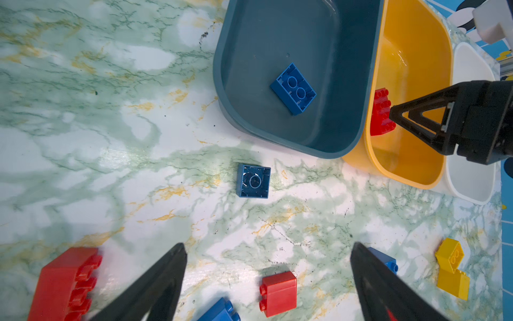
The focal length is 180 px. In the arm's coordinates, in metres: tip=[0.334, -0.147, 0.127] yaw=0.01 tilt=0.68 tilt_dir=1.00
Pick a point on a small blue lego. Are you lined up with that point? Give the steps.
Small blue lego: at (254, 180)
Where the gripper would land, going straight down: (223, 207)
Error right in the image ≈ 0.030 m
Error up in the image ≈ 0.028 m
Image right, in the arm's axes = (cos(yaw), sin(yaw)) = (cos(0.01), sin(0.01)) = (1.000, 0.010)
Image up, in the arm's axes = (-sin(yaw), cos(yaw)) = (-0.010, 1.000)
Move = error right × image right + error up × image up = 0.030 × (1.000, 0.010) + 0.028 × (-0.010, 1.000) = (0.030, 0.028) m
New position = tip + move = (0.334, -0.147) + (0.030, 0.028) = (0.364, -0.119) m
Distance to move = √(0.030² + 0.028²) = 0.041 m
Lined up (within 0.02 m)? 0.041 ≥ 0.02, so no
